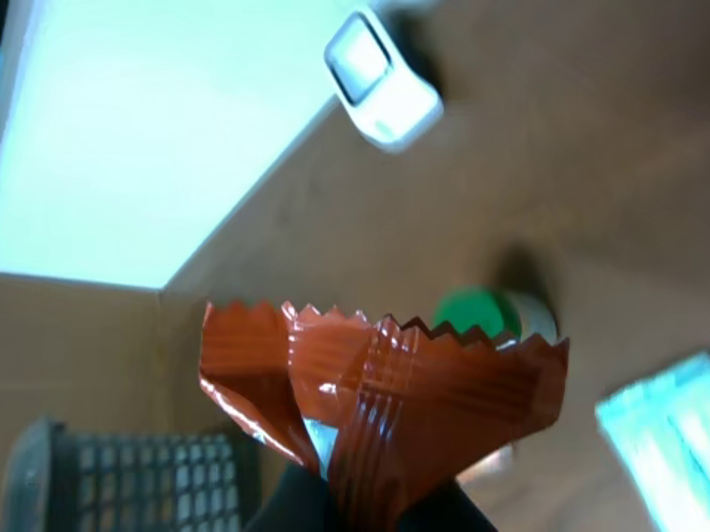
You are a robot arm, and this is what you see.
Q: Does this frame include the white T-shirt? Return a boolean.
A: False
